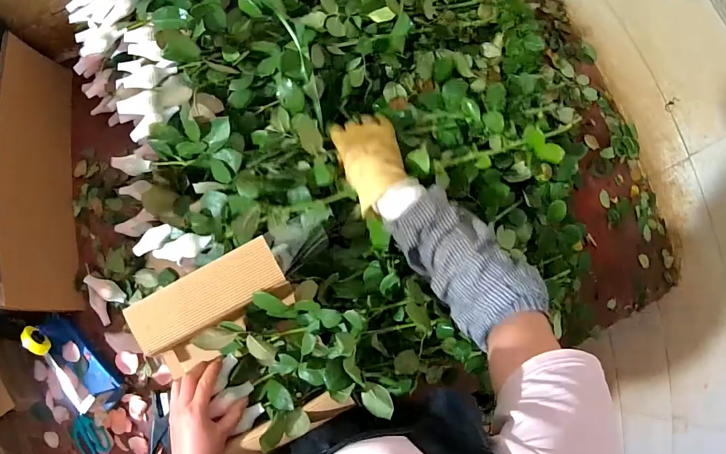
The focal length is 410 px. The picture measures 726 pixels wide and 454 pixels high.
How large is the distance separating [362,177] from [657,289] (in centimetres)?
82.0

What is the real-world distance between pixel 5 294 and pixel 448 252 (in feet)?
2.05

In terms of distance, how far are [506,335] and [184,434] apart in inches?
15.36

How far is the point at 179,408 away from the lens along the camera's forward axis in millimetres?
442

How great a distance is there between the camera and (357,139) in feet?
1.86

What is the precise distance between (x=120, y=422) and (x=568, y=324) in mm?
868

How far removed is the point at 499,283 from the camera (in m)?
0.44

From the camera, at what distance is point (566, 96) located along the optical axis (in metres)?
0.85

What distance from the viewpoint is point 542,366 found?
0.980ft

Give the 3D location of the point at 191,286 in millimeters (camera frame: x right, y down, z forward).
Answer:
(-210, 74, 474)

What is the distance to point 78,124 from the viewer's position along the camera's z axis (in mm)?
703

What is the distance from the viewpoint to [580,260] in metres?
0.76

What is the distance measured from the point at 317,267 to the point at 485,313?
0.835ft

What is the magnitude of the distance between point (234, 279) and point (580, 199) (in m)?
0.71

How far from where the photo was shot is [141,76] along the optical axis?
1.689 ft

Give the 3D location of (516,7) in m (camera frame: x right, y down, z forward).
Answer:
(0.334, -0.448, 0.725)

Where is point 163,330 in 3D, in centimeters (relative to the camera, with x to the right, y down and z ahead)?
(-25.0, 13.3, 46.9)

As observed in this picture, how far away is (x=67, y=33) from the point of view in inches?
25.81
